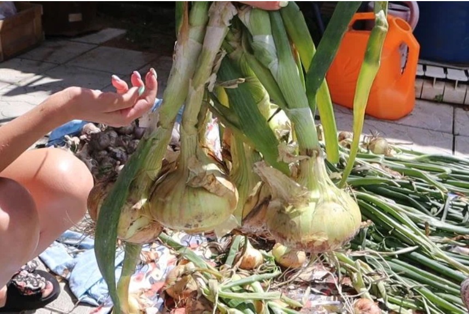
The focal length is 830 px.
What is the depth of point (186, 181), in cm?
112.5
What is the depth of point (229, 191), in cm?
113.3
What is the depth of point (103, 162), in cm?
199.4
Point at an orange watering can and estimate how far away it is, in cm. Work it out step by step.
Position in the image: (387, 75)
Edges: (371, 12), (381, 118)
Size in pixels = √((381 - 371)² + (118 - 12)²) = 106 px
True size ≈ 33.0 cm
Depth = focal length × true size / size in pixels = 830 × 33.0 / 106 = 258.4 cm
